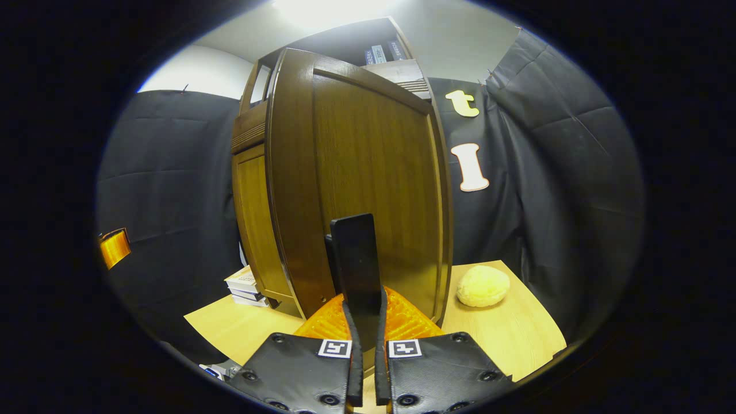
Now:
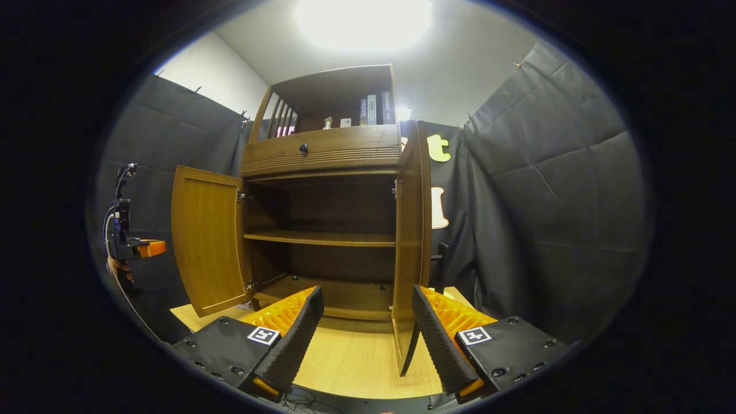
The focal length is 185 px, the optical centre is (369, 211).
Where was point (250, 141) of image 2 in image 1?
[239, 114]
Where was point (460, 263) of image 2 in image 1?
[503, 230]
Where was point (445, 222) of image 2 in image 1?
[485, 182]
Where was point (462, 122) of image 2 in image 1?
[483, 79]
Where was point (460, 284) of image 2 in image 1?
[504, 257]
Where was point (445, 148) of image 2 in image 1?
[471, 103]
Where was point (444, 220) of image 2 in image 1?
[483, 180]
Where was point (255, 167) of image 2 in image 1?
[246, 138]
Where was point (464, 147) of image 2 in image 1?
[491, 102]
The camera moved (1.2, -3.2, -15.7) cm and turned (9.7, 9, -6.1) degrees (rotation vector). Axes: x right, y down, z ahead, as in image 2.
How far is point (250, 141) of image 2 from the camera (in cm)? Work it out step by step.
In image 1: (239, 114)
Lens distortion: too large to triangulate
Estimated depth ≈ 55.5 cm
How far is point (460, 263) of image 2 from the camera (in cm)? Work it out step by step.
In image 1: (503, 230)
Lens distortion: too large to triangulate
Estimated depth ≈ 111.5 cm
